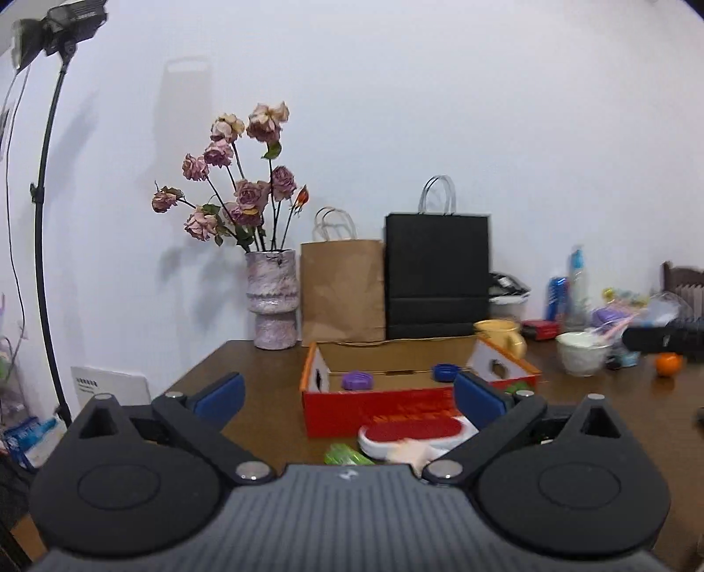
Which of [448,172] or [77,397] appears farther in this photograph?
[77,397]

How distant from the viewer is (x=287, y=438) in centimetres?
39.9

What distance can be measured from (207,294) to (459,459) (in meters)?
0.93

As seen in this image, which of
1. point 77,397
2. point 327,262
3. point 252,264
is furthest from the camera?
point 77,397

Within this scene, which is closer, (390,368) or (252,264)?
(390,368)

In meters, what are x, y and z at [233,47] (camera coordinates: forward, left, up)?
(0.776, 0.372, 0.779)

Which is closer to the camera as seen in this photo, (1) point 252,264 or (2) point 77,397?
(1) point 252,264

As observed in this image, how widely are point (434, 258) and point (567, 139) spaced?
64.1cm

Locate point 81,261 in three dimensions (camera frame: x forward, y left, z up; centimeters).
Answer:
(87.5, 96.3, 11.4)

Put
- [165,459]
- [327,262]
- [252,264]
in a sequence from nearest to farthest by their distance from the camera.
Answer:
[165,459]
[252,264]
[327,262]

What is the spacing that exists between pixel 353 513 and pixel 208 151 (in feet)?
2.24

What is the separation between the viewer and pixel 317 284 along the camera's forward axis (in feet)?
2.70

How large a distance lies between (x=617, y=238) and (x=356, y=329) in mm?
928

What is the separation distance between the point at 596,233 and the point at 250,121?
1.03 metres

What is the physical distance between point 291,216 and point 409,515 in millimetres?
854

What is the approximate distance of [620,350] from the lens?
0.55 meters

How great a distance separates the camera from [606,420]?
0.224 feet

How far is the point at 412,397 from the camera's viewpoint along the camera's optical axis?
395 mm

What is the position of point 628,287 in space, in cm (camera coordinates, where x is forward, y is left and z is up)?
(85.3, -98.0, 2.0)

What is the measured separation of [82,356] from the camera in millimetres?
925

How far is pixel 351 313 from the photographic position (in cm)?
80.2

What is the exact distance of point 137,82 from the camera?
78.8cm

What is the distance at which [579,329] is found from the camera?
0.71 m
